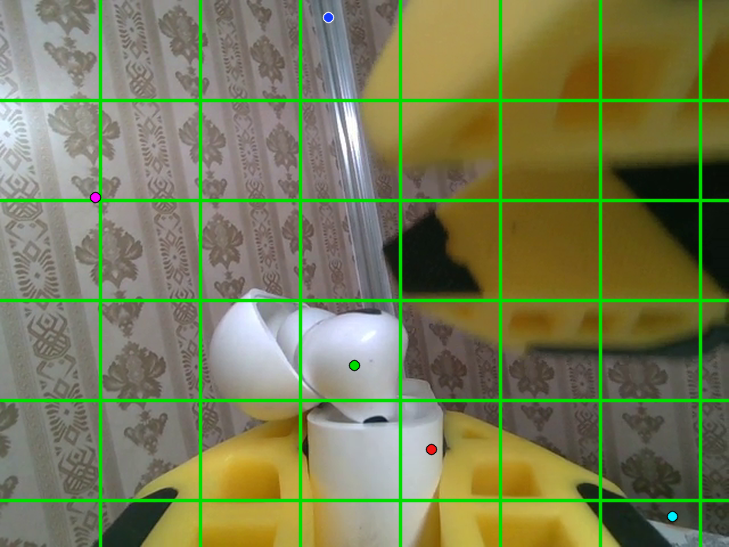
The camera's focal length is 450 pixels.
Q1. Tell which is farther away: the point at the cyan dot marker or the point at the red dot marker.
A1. point at the cyan dot marker

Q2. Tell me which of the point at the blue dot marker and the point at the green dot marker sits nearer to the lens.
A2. point at the green dot marker

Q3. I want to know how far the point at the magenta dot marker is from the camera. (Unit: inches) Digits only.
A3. 18.5

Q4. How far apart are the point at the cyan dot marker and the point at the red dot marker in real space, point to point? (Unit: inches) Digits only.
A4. 28.0

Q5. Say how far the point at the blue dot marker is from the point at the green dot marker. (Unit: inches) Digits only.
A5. 33.0

